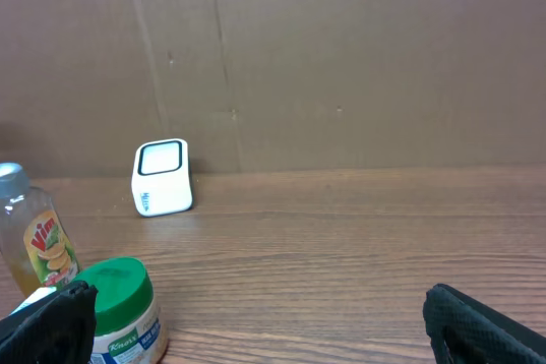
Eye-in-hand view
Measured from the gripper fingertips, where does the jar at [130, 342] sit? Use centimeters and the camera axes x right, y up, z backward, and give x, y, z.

(-10.9, -9.4, -16.4)

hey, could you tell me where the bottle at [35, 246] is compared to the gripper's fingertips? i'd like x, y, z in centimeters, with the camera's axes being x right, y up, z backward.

(-23.2, -3.2, -23.0)

